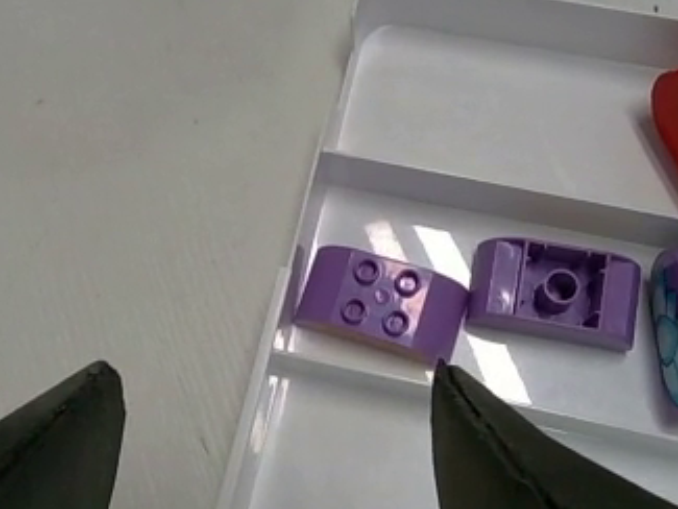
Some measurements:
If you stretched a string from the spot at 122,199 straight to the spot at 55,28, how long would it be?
0.093 meters
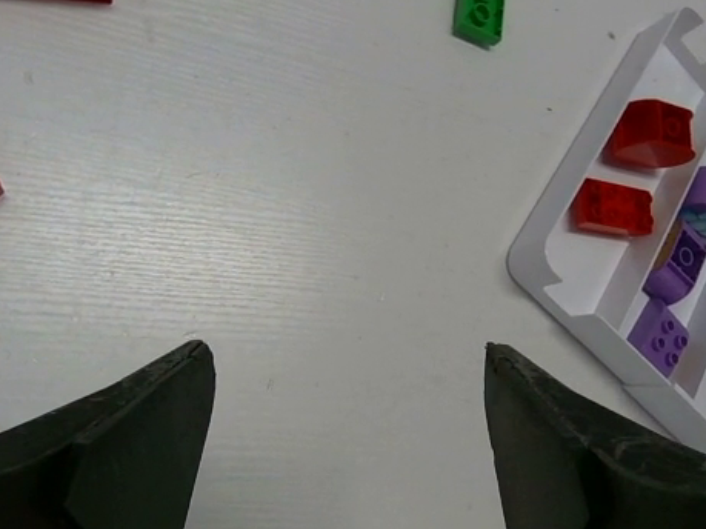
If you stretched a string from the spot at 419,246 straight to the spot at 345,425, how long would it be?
0.115 meters
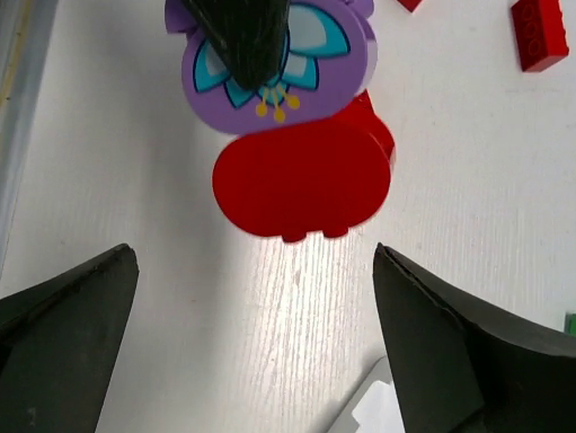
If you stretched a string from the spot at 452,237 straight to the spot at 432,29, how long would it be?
0.180 meters
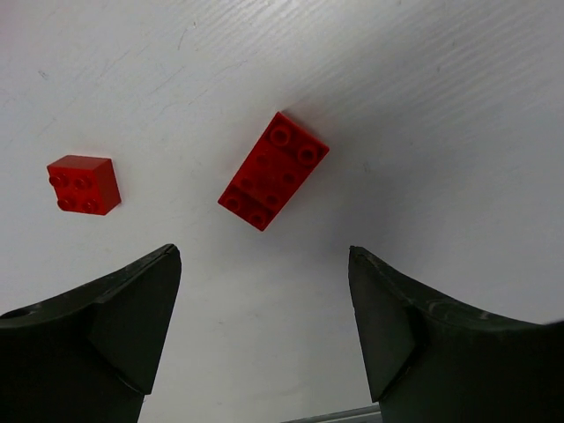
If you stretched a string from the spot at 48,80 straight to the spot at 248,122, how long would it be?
0.121 meters
